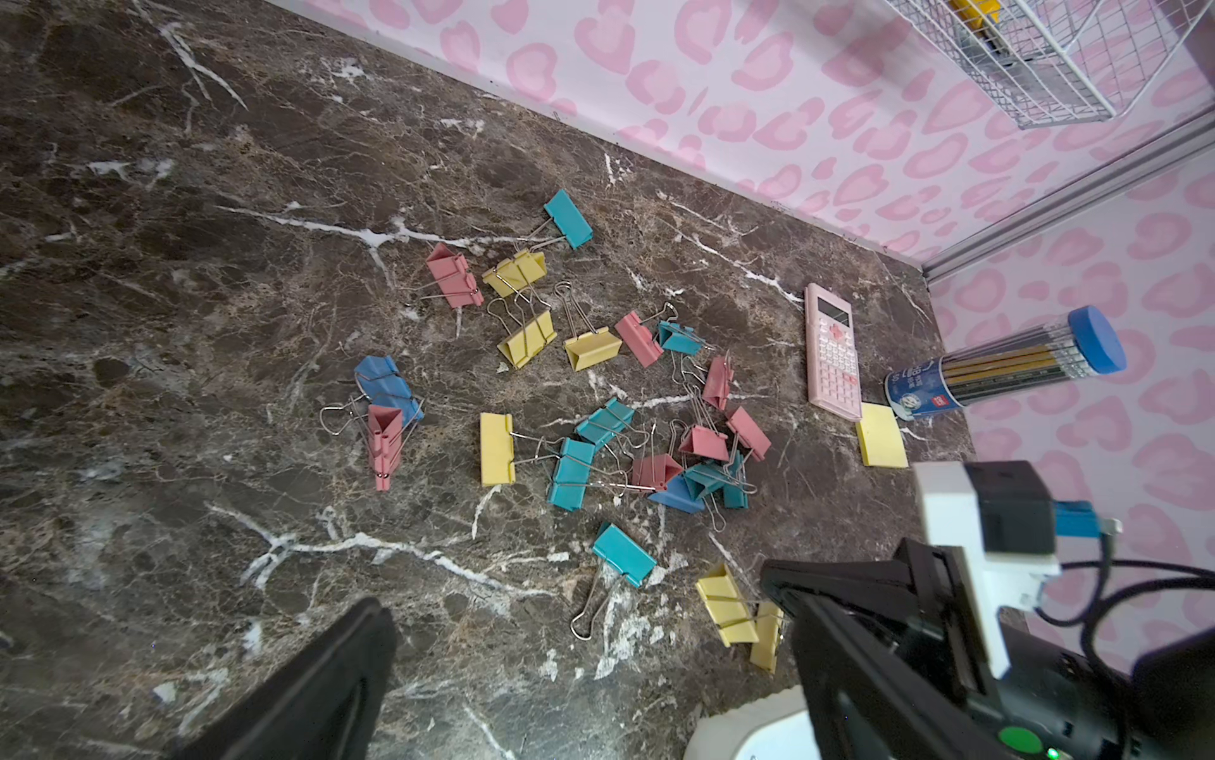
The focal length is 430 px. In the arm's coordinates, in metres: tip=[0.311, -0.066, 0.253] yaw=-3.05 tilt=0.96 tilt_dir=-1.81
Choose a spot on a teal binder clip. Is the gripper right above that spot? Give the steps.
Teal binder clip: at (617, 550)
Spot straight below the gripper: (446, 595)
Error right in the image ≈ 0.129 m
Error up in the image ≈ 0.030 m
Image right, in the arm's axes = (cos(yaw), sin(yaw)) = (cos(-3.05), sin(-3.05)) = (-0.996, -0.091)
Image up, in the arm's axes = (-sin(yaw), cos(yaw)) = (0.091, -0.996)
Move = error right × image right + error up × image up = 0.129 × (-0.996, -0.091) + 0.030 × (0.091, -0.996) = (-0.126, -0.042) m
Target = tip + move = (0.311, -0.066) + (-0.126, -0.042) = (0.185, -0.108) m
Distance to move = √((-0.126)² + (-0.042)²) = 0.133 m
Lined up (within 0.02 m)? 0.133 ≥ 0.02, so no
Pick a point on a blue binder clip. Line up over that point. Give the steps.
Blue binder clip: at (677, 339)
Spot straight below the gripper: (446, 595)
Error right in the image ≈ 0.192 m
Error up in the image ≈ 0.218 m
Image right, in the arm's axes = (cos(yaw), sin(yaw)) = (cos(-3.05), sin(-3.05)) = (-0.996, -0.091)
Image up, in the arm's axes = (-sin(yaw), cos(yaw)) = (0.091, -0.996)
Move = error right × image right + error up × image up = 0.192 × (-0.996, -0.091) + 0.218 × (0.091, -0.996) = (-0.171, -0.235) m
Target = tip + move = (0.311, -0.066) + (-0.171, -0.235) = (0.140, -0.301) m
Distance to move = √((-0.171)² + (-0.235)²) = 0.291 m
Lined up before the move (within 0.02 m)? 0.291 ≥ 0.02, so no
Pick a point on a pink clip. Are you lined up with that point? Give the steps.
Pink clip: at (740, 420)
Spot straight below the gripper: (446, 595)
Error right in the image ≈ 0.269 m
Error up in the image ≈ 0.150 m
Image right, in the arm's axes = (cos(yaw), sin(yaw)) = (cos(-3.05), sin(-3.05)) = (-0.996, -0.091)
Image up, in the arm's axes = (-sin(yaw), cos(yaw)) = (0.091, -0.996)
Move = error right × image right + error up × image up = 0.269 × (-0.996, -0.091) + 0.150 × (0.091, -0.996) = (-0.254, -0.174) m
Target = tip + move = (0.311, -0.066) + (-0.254, -0.174) = (0.057, -0.240) m
Distance to move = √((-0.254)² + (-0.174)²) = 0.308 m
Lined up (within 0.02 m)? 0.308 ≥ 0.02, so no
